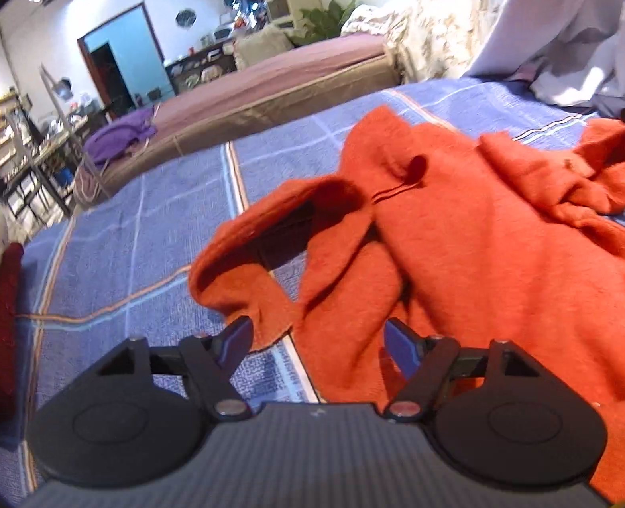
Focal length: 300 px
### Is the orange sweater near 474,249 out past 16 inches from the camera?
No.

### Along the viewing direction, how far away is the blue checked bedcover near 127,249? Roughly is fine.
Approximately 14 inches.

### Measure the straight-line distance from the orange sweater near 474,249 to the blue checked bedcover near 127,249. Roughly is fine.
Looks like 16 inches.

### does pixel 482,157 exceed 26 inches in distance from the camera
No.

### Are the camera and pixel 268,146 separated by more than 20 inches?
No.

### Tell me the distance from the viewpoint to pixel 456,16. Roughly is fine.
About 25 inches.

### Say how far pixel 386,65 is from pixel 332,65. Roughly is fine.
Somewhere around 8 inches.

